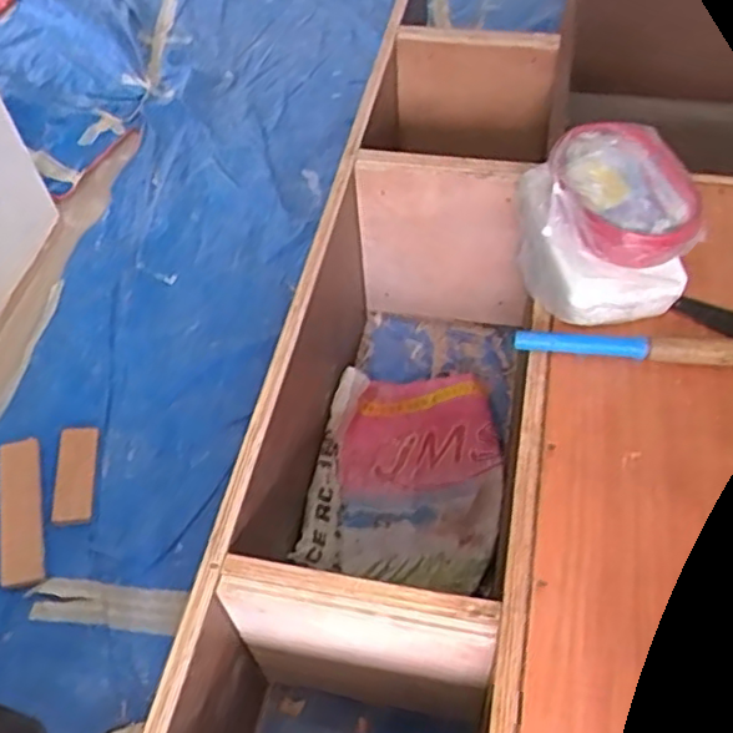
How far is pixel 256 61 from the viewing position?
1.75m

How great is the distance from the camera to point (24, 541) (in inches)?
42.15

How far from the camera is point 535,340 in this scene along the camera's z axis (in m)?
0.80

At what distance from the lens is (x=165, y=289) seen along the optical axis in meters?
1.34

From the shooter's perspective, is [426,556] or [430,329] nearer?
[426,556]

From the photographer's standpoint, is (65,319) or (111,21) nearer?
(65,319)

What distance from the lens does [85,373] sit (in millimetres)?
1247

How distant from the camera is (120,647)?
1.00 metres

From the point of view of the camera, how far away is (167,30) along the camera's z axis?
1811 mm

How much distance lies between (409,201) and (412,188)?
1.6 centimetres

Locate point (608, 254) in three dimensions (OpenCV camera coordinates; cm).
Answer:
(24.5, -11.3, 78.1)

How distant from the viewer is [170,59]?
70.64 inches

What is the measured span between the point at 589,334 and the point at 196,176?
0.95 metres

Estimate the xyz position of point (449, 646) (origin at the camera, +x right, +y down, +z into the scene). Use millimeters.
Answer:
(74, 249, 688)

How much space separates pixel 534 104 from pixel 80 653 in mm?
1016

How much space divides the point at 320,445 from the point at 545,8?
105.5cm

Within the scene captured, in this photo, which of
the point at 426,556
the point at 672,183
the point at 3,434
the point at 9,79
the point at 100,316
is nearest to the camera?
the point at 672,183

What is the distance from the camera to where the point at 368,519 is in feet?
3.49

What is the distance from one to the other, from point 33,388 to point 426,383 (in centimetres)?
62.1

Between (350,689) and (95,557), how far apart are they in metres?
0.41

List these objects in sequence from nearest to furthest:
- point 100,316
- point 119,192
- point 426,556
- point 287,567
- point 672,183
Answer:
point 287,567 < point 672,183 < point 426,556 < point 100,316 < point 119,192

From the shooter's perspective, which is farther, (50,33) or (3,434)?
(50,33)

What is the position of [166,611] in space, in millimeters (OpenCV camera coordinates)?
(-261, 320, 1011)
